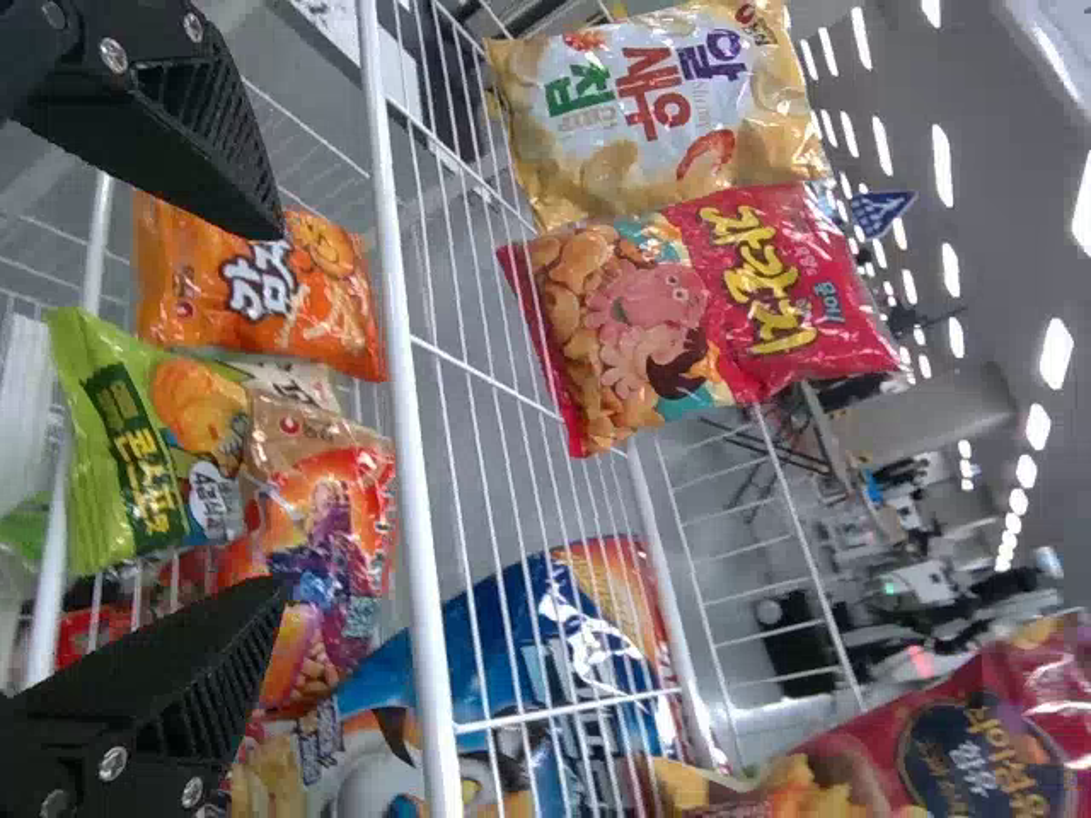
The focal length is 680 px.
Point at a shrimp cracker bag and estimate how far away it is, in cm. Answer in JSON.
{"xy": [638, 115], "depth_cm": 50.2}
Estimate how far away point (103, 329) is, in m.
0.42
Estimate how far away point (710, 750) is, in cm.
41.3
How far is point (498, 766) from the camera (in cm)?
39.4
